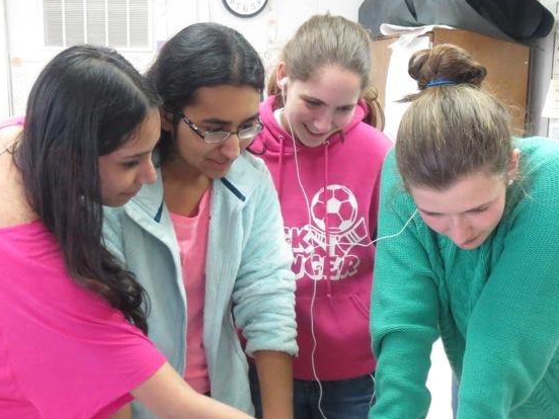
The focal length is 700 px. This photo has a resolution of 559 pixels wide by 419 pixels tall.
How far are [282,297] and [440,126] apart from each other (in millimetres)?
392

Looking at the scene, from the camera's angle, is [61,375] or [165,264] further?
[165,264]

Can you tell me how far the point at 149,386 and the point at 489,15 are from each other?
3.50m

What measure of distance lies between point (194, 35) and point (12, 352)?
0.53m

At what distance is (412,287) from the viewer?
3.70 feet

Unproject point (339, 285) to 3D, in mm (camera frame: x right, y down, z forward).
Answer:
(120, 154, 1405)

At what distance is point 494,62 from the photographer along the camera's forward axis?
405cm

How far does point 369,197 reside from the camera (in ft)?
4.64

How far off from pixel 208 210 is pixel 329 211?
32cm

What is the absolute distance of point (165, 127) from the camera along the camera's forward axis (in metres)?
1.09

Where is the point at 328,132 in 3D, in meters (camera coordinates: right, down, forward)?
(0.09, -0.15, 1.35)

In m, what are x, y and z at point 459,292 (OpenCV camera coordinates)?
(0.29, 0.14, 1.14)

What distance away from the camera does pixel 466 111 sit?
1023 millimetres

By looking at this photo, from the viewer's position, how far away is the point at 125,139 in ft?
2.91

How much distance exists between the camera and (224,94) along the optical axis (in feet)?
3.44

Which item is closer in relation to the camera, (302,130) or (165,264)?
(165,264)

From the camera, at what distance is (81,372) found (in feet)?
2.81

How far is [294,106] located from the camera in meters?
1.36

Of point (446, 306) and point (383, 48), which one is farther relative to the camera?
point (383, 48)

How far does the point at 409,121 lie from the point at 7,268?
61 cm

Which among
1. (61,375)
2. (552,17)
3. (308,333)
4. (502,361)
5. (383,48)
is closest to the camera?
(61,375)

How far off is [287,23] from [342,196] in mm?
3870

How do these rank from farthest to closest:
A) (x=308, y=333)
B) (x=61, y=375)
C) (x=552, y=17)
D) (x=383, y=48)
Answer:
(x=383, y=48), (x=552, y=17), (x=308, y=333), (x=61, y=375)
